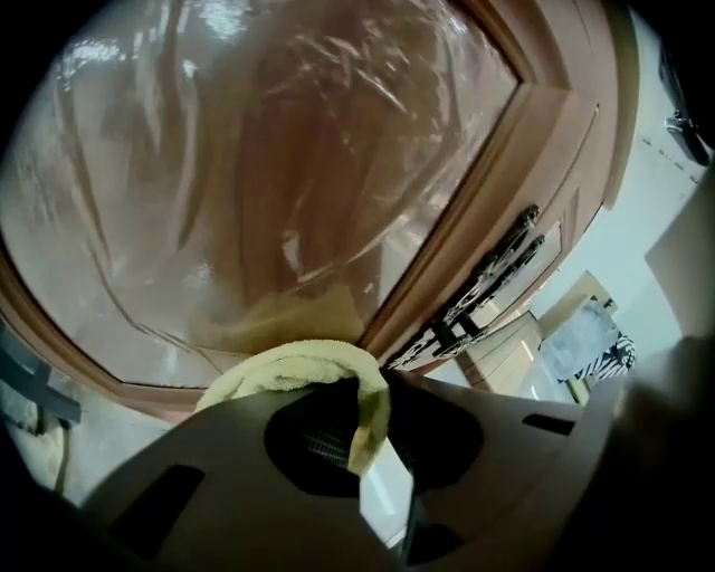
The surface at (469, 378) lies at roughly 67.6 cm from the camera.
The camera sees the surface at (503, 362) at a depth of 75.1 cm.
The surface at (469, 378) and the surface at (503, 362) sit about 29.3 cm from each other.
